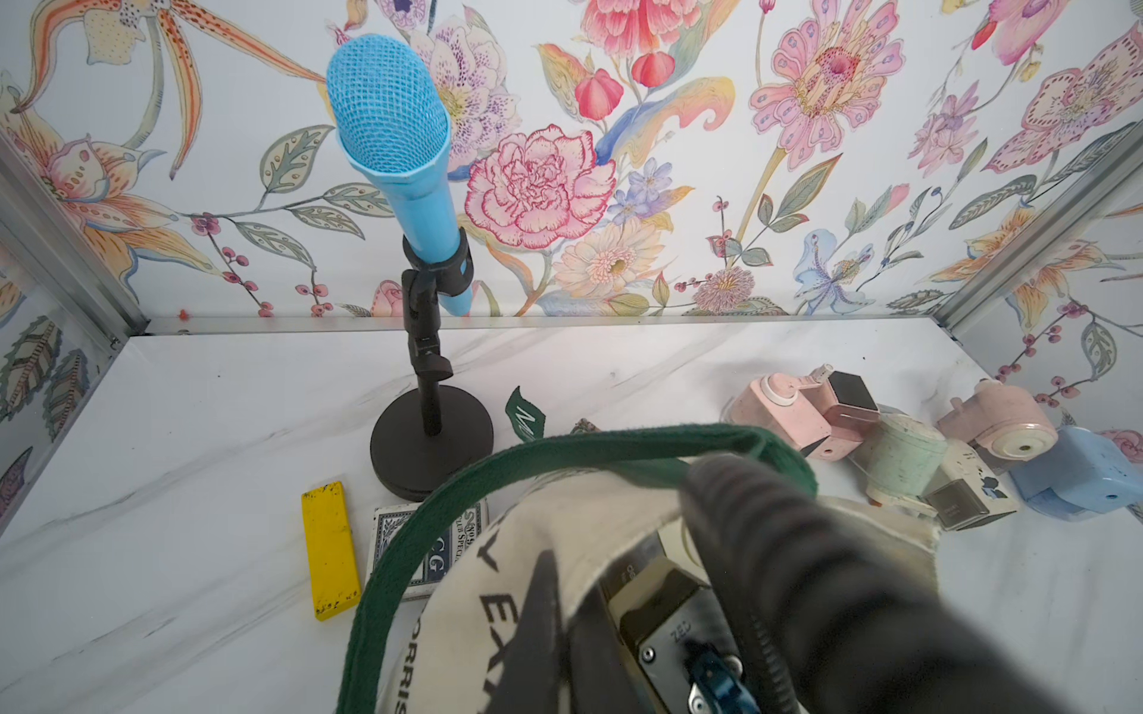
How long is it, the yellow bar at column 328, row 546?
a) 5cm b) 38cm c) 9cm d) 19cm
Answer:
c) 9cm
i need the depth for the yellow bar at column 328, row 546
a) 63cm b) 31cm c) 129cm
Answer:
b) 31cm
